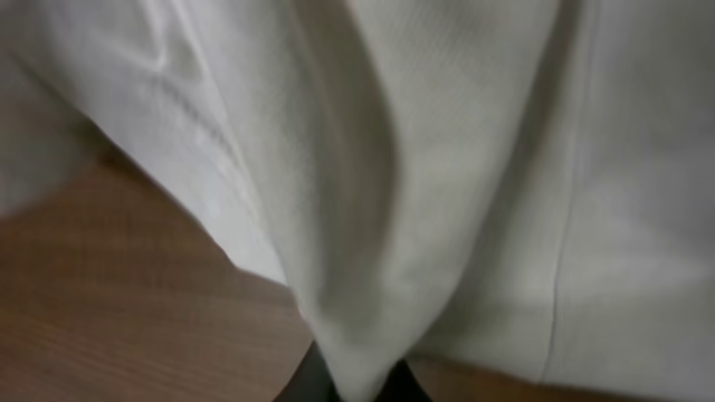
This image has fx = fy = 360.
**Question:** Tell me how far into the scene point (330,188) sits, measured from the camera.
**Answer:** Approx. 95 millimetres

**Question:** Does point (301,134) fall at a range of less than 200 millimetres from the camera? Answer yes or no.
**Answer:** Yes

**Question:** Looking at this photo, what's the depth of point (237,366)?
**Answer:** Approx. 122 millimetres

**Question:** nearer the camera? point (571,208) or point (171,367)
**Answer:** Point (571,208)

